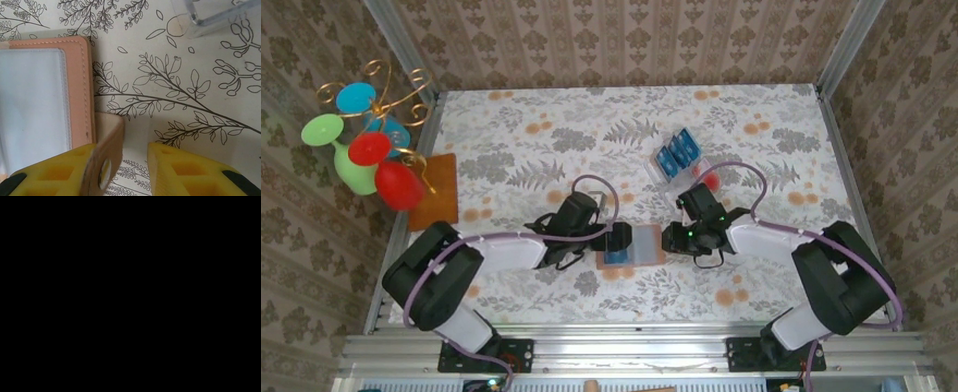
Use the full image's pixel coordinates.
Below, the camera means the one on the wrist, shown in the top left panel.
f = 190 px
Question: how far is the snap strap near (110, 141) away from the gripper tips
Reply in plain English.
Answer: 0.015m.

